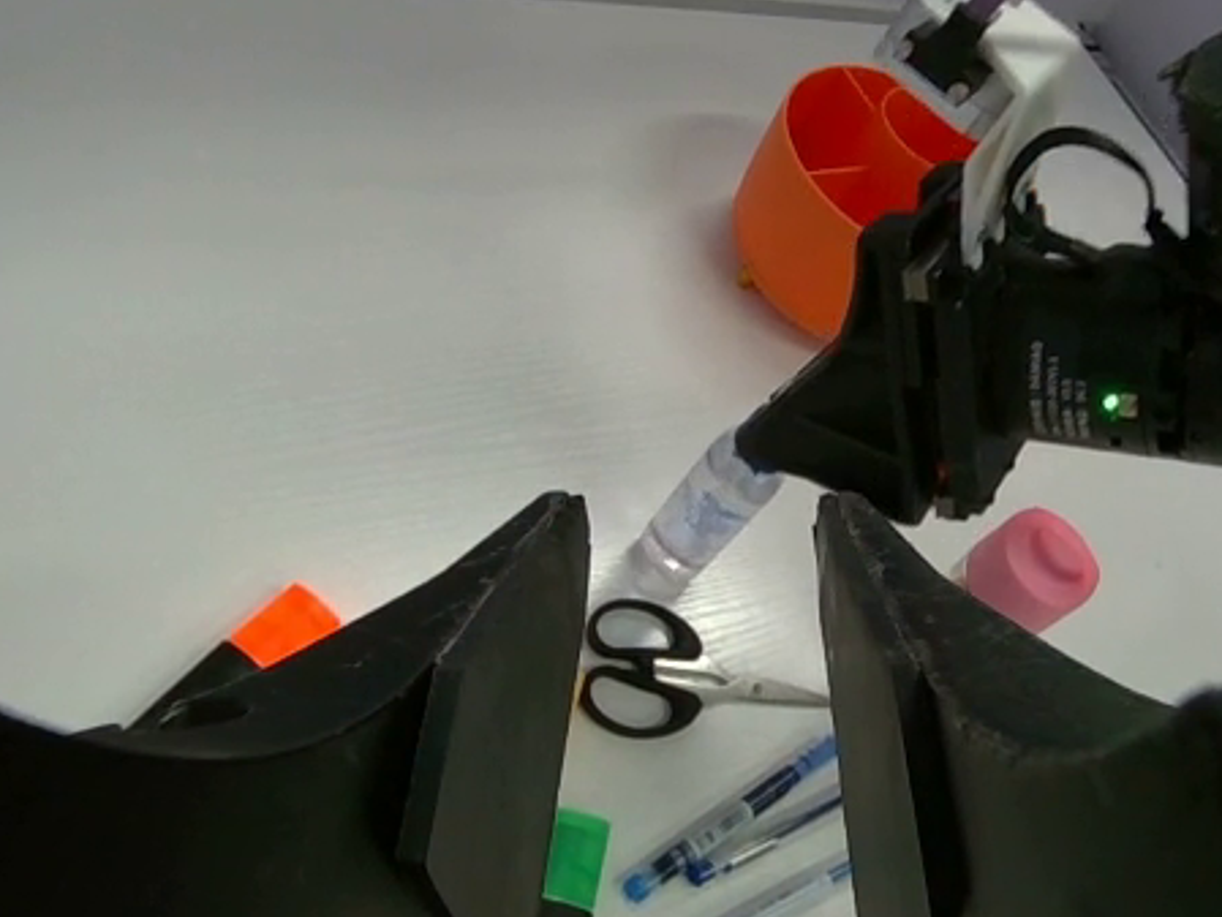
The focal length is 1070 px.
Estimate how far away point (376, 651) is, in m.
0.088
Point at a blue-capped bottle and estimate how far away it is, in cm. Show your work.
Location: (706, 515)
Edge pixels: (668, 501), (724, 548)
Span in the image = √((724 − 668)² + (548 − 501)²) = 73 px
Physical span ≈ 3.0 cm
Depth = focal length × physical span / span in the image = 1070 × 3.0 / 73 = 44.0 cm
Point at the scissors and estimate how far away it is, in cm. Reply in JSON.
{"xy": [679, 684], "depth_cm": 44.5}
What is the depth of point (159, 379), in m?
0.429
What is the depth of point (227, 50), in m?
0.542
